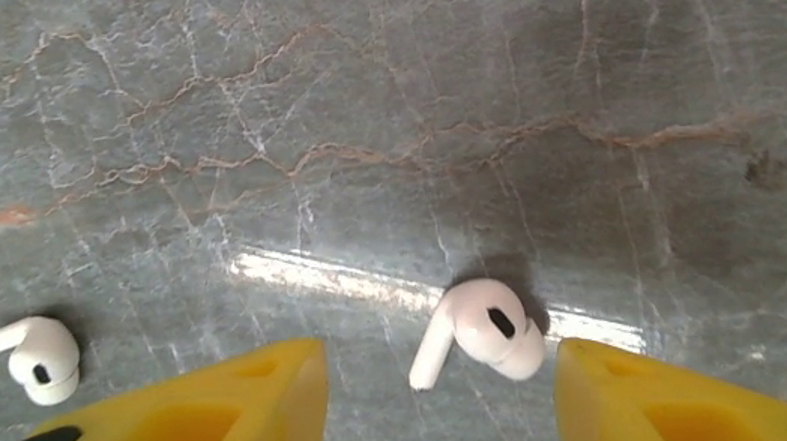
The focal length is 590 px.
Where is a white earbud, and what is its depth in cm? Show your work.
Pixel: (481, 312)
Edge pixels: (424, 337), (535, 326)
Size in pixels = √((535 − 424)² + (337 − 326)²) = 112 px
Real size ≈ 2.4 cm
Distance = focal length × real size ÷ size in pixels = 590 × 2.4 ÷ 112 = 12.6 cm
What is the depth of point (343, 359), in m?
0.139
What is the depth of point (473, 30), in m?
0.116
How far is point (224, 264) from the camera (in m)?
0.143
